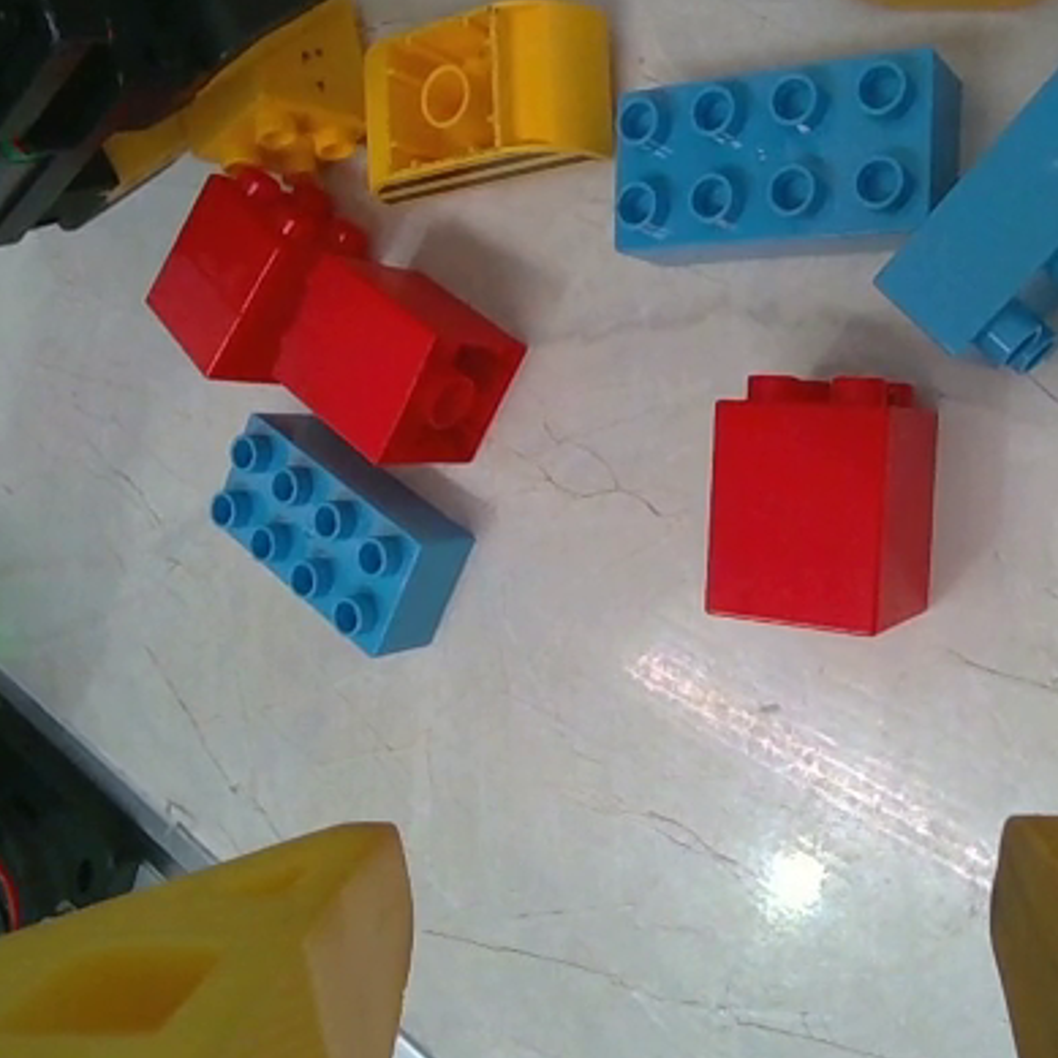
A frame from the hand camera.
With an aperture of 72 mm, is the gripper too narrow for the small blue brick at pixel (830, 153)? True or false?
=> false
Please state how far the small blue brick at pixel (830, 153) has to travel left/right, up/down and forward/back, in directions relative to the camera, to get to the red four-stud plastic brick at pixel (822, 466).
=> 3 mm left / 56 mm down / 10 mm back
